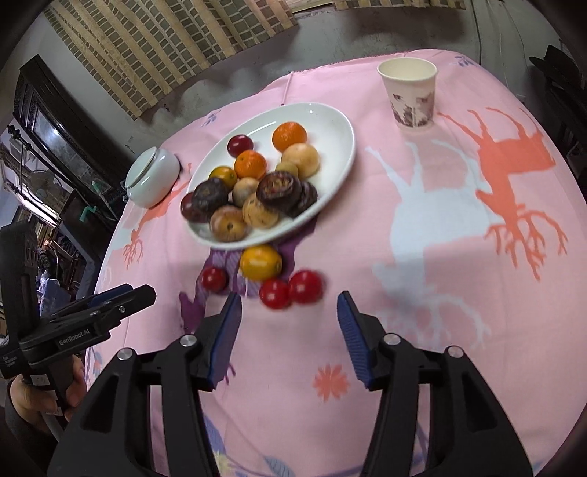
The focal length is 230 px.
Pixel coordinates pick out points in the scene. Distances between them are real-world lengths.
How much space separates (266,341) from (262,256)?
82 millimetres

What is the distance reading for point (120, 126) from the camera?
0.959 metres

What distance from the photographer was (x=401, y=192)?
0.676 ft

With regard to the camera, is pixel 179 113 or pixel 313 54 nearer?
pixel 313 54

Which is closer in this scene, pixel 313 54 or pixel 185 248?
pixel 185 248

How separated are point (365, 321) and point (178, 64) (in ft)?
3.602

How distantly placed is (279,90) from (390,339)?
50.1 centimetres

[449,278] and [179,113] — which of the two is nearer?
[449,278]

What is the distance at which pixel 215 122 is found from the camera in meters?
0.464

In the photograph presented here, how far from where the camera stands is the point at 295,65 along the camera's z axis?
722mm

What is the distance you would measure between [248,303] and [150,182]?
1.089ft

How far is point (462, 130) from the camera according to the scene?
19.5cm

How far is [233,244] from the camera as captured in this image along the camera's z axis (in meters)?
0.224

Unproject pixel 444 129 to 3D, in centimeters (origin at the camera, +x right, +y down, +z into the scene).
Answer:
(19.1, -13.8, 20.8)

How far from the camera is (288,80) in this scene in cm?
39.3

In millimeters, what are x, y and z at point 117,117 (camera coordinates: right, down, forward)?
(-1033, -731, 893)

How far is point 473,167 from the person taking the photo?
0.172 metres

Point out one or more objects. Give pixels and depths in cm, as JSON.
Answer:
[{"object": "yellow-orange fruit", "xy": [261, 262], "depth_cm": 20.6}, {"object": "white plate", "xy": [338, 154], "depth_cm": 25.4}, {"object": "white lidded bowl", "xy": [152, 176], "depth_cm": 37.4}, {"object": "paper cup", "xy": [410, 94], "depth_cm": 18.0}]
